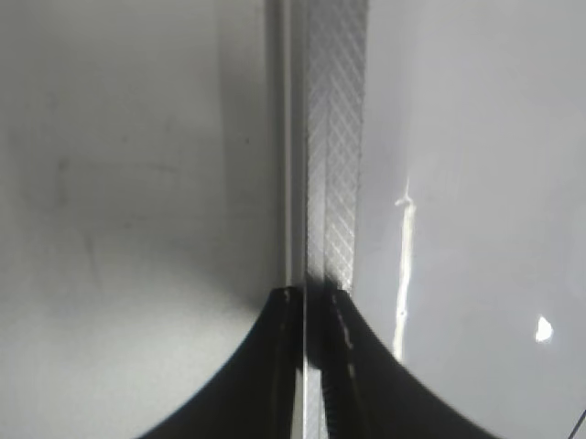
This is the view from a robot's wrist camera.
Q: Relative to the camera, is point (18,208) farther off than point (407,265)? Write 1 for yes and 0 for no.
A: 0
Q: Not the pixel distance, the real one: how far is point (356,203) from point (18,208)?
A: Around 7.8 cm
Q: how far away is point (78,184) from the camera in this shot
A: Around 9.9 cm
Q: What's the range from the camera to point (19,27)?
A: Around 8.6 cm
